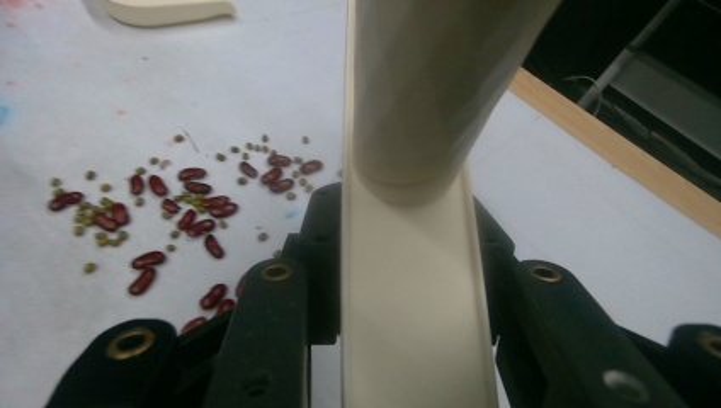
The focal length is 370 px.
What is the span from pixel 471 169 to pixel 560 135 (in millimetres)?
120

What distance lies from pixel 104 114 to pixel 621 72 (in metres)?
1.648

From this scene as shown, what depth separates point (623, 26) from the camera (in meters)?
1.300

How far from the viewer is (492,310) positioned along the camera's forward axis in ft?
0.253

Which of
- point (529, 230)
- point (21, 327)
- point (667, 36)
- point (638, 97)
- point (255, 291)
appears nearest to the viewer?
point (255, 291)

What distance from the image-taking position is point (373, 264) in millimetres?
78

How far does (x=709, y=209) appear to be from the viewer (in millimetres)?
355

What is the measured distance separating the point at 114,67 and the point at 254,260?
19.5cm

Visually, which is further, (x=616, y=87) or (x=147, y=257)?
(x=616, y=87)

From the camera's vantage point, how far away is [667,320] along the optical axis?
0.243m

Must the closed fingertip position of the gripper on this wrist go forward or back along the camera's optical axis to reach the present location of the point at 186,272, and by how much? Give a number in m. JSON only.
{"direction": "forward", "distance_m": 0.082}

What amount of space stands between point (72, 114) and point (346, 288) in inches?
10.19

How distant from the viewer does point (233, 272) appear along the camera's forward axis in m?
0.200

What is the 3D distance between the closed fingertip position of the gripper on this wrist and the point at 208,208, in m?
0.144

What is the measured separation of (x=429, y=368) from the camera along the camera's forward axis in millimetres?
67

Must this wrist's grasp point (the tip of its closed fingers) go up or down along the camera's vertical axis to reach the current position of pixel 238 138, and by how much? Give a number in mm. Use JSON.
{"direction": "up", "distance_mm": 52}

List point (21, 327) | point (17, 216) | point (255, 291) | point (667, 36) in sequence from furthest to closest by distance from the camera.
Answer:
1. point (667, 36)
2. point (17, 216)
3. point (21, 327)
4. point (255, 291)

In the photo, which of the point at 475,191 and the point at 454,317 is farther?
the point at 475,191

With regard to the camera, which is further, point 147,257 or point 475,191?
point 475,191

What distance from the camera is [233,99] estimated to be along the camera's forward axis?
0.919ft

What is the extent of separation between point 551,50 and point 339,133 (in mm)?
1598

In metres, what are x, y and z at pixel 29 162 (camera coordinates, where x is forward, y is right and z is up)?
(0.213, -0.192, 0.024)

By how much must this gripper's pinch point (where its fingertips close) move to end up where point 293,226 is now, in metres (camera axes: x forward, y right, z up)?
(0.112, -0.049, -0.008)

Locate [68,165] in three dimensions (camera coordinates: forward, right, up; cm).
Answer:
(21.7, -17.2, 2.2)

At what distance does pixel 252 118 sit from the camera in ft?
0.895

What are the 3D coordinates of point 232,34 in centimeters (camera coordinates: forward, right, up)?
(32.9, -11.4, 15.1)

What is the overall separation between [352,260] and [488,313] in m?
0.030
